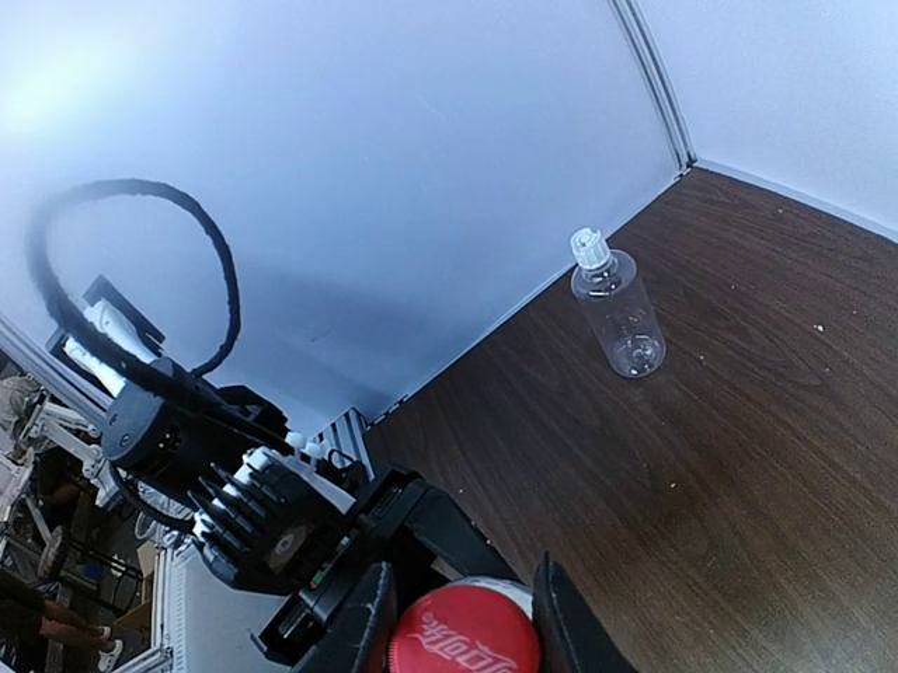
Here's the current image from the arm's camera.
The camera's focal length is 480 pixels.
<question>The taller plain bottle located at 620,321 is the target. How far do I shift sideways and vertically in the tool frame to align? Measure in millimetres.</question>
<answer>160 millimetres to the right and 83 millimetres down</answer>
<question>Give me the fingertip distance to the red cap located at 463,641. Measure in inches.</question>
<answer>Approx. 0.7 inches</answer>
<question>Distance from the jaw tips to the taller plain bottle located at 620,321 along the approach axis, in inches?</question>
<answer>Approx. 14.1 inches</answer>
